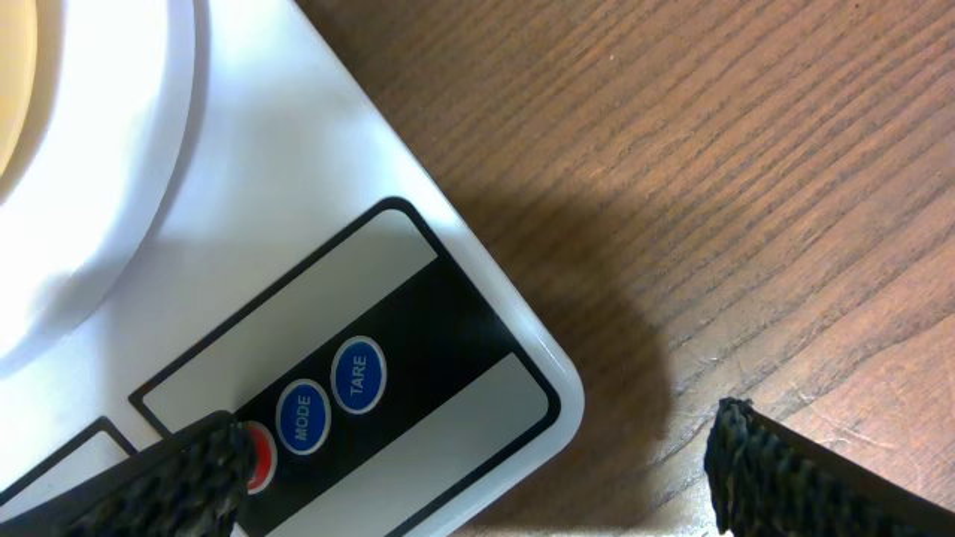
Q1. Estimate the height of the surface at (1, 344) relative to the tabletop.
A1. 1.2 in

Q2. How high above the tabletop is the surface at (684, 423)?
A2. 0.0 in

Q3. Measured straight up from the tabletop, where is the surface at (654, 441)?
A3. 0.0 in

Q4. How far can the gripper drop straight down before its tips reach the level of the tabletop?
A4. 0.7 in

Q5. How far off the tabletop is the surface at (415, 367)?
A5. 0.7 in

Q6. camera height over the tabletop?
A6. 4.5 in

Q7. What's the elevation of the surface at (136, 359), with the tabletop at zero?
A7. 0.9 in

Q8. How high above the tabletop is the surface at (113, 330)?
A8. 0.9 in

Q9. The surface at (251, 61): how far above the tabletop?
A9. 0.9 in

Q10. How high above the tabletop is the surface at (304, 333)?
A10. 0.8 in

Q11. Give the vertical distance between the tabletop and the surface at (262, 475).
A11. 0.7 in

